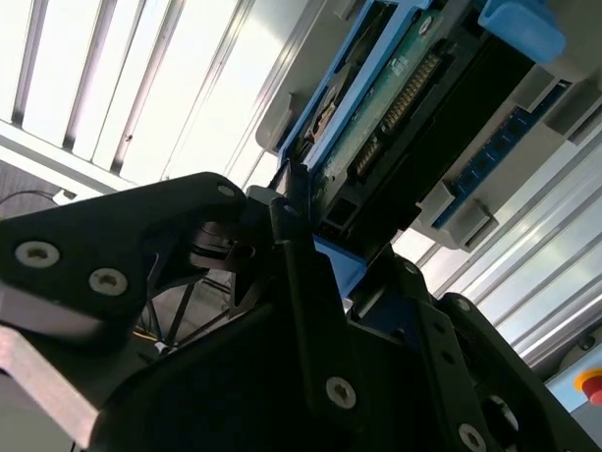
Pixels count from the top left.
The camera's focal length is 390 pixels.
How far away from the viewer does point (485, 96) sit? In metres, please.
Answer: 0.100 m.
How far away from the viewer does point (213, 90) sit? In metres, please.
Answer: 0.292 m.
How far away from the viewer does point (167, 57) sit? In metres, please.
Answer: 0.280 m.
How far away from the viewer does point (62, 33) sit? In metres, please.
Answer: 0.272 m.
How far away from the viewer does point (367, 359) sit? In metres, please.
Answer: 0.083 m.
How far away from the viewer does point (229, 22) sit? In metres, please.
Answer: 0.266 m.
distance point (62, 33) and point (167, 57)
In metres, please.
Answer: 0.074 m.
